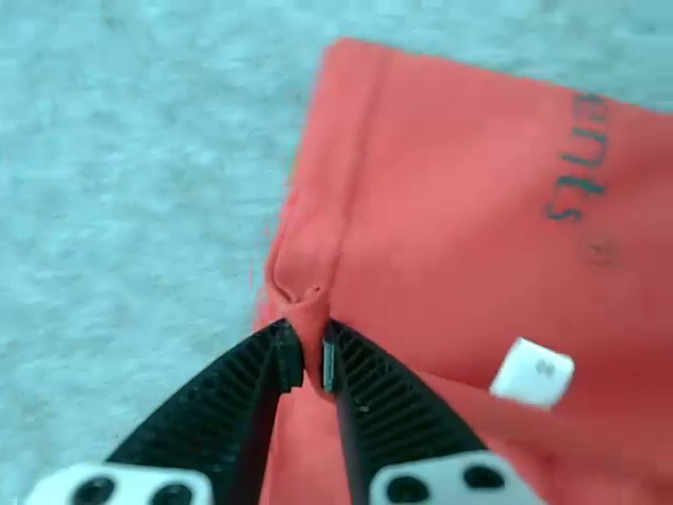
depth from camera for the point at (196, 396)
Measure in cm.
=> ~9.8 centimeters
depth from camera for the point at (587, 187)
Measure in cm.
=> ~15.8 centimeters
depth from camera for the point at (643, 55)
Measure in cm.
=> ~16.1 centimeters
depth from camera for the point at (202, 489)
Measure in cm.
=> ~7.2 centimeters
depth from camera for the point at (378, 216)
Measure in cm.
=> ~16.3 centimeters
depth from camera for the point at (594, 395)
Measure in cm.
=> ~15.6 centimeters
